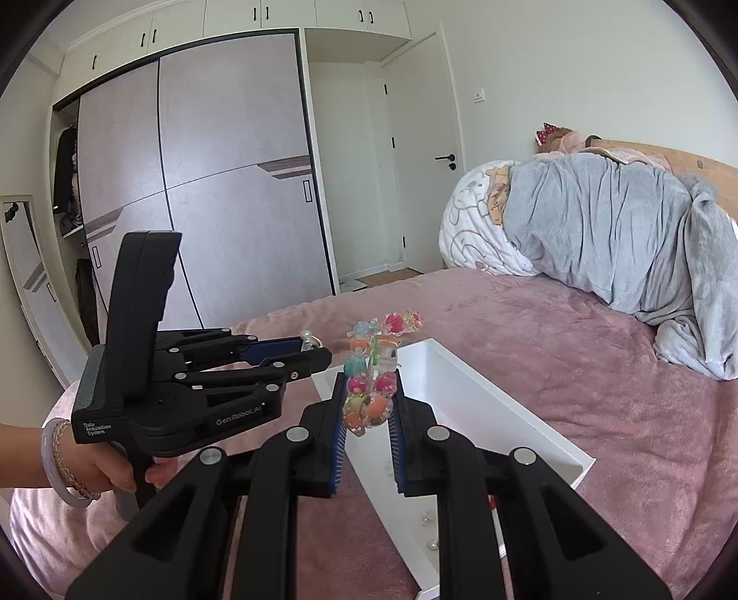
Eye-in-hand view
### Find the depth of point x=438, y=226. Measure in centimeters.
211.1 centimeters

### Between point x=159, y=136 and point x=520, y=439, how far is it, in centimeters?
196.8 centimeters

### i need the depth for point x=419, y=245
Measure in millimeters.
2420 millimeters

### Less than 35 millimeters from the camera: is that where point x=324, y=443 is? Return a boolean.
false

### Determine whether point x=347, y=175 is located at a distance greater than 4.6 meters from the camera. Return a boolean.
false

